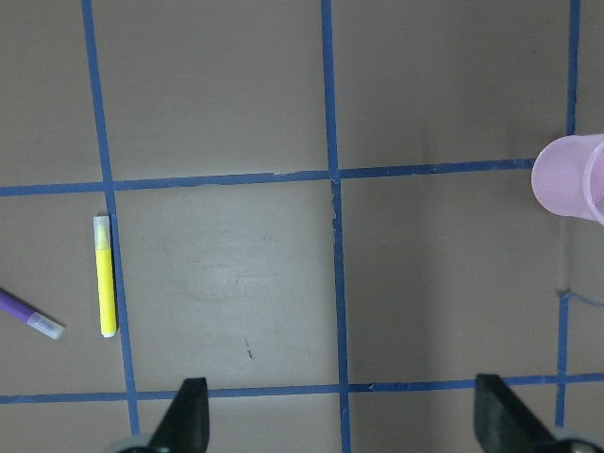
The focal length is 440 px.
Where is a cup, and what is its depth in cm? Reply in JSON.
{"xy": [570, 178], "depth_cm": 37.9}
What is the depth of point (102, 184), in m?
0.464
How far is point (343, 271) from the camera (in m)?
0.471
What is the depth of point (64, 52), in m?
0.446
